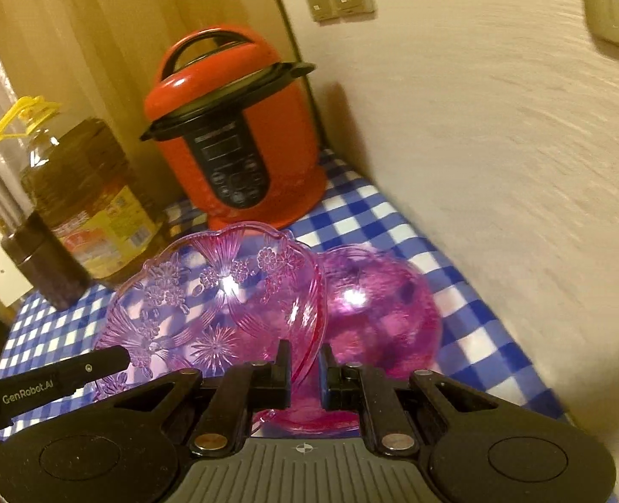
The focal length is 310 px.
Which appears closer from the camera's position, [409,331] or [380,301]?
[409,331]

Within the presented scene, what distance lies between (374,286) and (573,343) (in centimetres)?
18.6

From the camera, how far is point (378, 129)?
1.224 ft

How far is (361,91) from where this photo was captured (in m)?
0.366

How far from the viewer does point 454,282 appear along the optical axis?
30.3 cm

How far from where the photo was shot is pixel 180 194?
606 millimetres

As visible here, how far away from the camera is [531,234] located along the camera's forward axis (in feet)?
0.618

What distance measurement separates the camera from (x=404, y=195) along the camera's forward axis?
1.282 ft

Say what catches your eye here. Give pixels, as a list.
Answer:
- pink see-through bowl (381, 311)

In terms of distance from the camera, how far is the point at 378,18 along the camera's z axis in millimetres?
240

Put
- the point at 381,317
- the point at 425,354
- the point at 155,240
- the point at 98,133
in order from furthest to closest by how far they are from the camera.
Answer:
the point at 155,240 > the point at 98,133 > the point at 381,317 > the point at 425,354

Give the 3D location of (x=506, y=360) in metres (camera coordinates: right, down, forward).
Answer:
(0.173, 0.092, 0.228)

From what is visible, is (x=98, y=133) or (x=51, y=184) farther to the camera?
(x=98, y=133)

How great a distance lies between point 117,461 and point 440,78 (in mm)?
283

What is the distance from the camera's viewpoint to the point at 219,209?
423 mm

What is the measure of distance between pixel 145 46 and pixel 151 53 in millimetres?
20

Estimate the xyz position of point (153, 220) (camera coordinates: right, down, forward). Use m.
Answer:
(-0.252, -0.053, 0.473)

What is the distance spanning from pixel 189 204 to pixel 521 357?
585 millimetres
